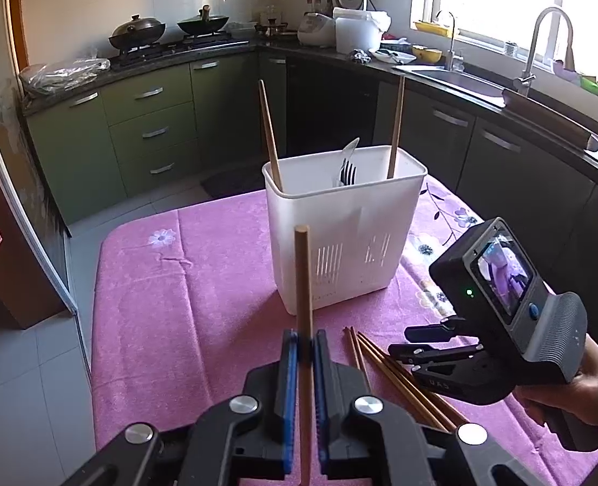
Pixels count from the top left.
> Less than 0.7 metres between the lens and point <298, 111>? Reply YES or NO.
NO
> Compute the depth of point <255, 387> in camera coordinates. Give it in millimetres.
89 millimetres
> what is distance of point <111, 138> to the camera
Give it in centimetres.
143.8 centimetres
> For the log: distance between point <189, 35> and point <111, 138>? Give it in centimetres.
80.5 centimetres
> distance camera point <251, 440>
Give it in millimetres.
67 millimetres
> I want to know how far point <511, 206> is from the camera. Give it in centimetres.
84.6 centimetres
